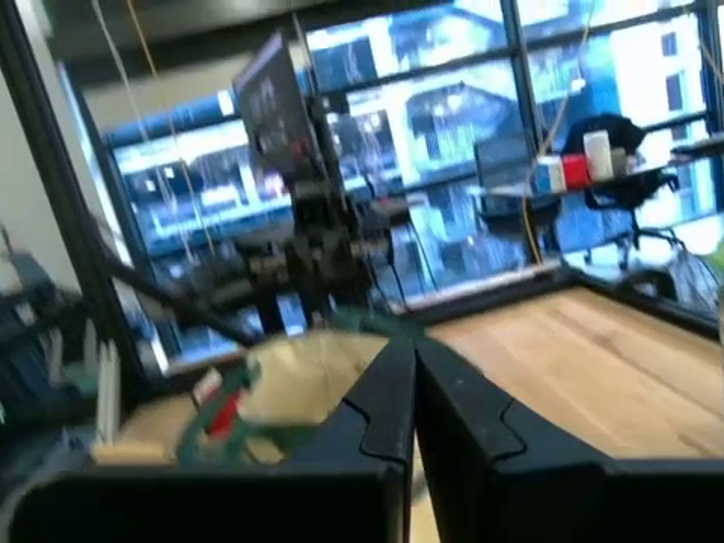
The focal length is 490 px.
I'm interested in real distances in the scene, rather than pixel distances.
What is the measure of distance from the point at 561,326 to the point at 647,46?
3746 millimetres

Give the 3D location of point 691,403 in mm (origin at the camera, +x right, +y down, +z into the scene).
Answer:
(297, 119, 429)

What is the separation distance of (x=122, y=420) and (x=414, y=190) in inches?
122.16

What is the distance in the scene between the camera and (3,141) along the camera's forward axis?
301.7 centimetres

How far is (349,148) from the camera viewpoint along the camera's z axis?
3.569 m

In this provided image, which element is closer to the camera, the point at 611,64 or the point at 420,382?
the point at 420,382

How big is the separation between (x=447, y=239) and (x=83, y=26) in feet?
9.437

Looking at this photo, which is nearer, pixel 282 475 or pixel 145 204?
pixel 282 475

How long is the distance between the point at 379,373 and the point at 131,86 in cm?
385.0

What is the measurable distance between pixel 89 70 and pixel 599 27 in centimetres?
356.8

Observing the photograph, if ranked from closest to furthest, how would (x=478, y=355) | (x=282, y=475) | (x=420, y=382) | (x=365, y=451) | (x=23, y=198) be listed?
(x=282, y=475) < (x=365, y=451) < (x=420, y=382) < (x=478, y=355) < (x=23, y=198)

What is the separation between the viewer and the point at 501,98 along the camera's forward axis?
3.529m

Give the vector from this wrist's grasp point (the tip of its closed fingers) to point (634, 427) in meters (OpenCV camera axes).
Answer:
(0.224, 0.118, 0.309)

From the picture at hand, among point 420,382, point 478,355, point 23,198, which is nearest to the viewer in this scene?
point 420,382

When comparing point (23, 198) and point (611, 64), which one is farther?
point (611, 64)

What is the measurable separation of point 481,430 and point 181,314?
74.8 cm

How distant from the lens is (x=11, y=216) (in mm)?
3041

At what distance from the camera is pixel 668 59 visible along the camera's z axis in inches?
137.10

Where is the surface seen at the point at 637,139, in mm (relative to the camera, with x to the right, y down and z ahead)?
(1591, -763, 2769)

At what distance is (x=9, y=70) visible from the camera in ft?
2.146

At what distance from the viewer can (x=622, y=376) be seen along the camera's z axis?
502 mm

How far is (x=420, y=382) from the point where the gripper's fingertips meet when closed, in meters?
0.022

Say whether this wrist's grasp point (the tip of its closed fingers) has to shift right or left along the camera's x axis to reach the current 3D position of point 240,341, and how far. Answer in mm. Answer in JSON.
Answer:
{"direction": "left", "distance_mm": 202}

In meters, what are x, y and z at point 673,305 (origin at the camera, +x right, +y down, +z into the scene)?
(0.398, 0.043, 0.611)

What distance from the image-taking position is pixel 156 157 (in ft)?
11.326

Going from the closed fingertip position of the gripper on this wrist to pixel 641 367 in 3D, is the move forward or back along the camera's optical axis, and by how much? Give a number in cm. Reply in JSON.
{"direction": "forward", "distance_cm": 39.9}

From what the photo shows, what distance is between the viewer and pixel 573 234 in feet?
11.398
